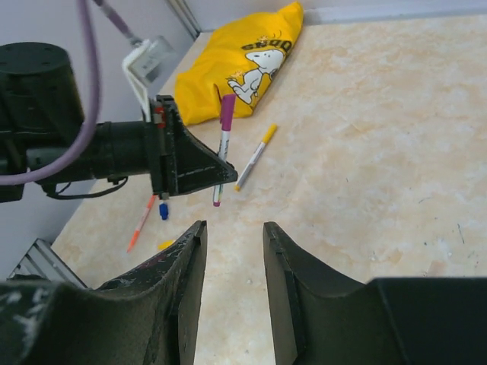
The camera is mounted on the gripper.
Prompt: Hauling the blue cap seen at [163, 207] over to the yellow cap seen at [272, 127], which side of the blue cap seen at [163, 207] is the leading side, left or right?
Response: Right.

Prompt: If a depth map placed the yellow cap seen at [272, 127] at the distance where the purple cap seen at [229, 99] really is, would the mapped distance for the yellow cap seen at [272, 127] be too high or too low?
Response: Too low.

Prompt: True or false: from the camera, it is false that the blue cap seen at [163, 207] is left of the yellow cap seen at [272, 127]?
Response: False.

